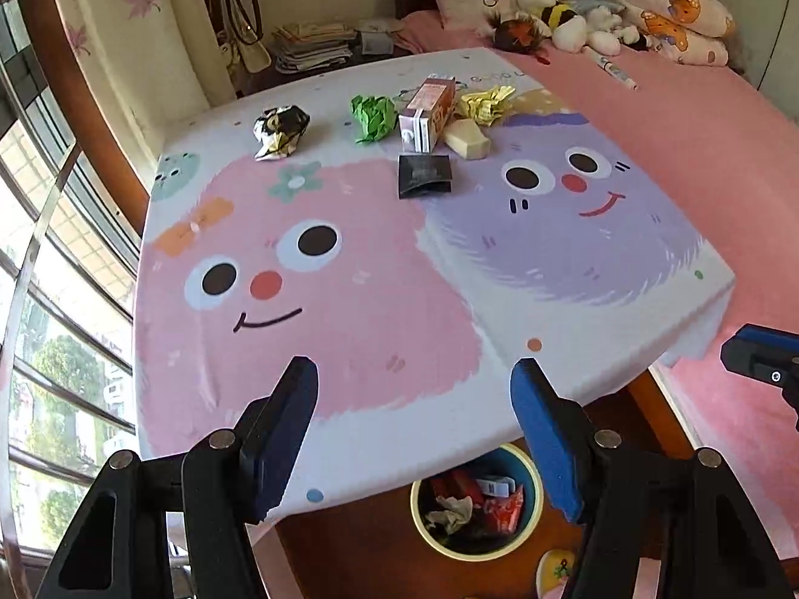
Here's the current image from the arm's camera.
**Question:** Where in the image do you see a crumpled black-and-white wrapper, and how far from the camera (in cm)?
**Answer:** 278,132, 44 centimeters

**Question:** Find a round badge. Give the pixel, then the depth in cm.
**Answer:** round badge not visible

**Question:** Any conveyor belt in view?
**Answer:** no

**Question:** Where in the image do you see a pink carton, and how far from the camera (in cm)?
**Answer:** 427,114, 42 centimeters

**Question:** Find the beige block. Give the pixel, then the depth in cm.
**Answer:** 467,141, 43 centimeters

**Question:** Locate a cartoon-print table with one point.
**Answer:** 397,283

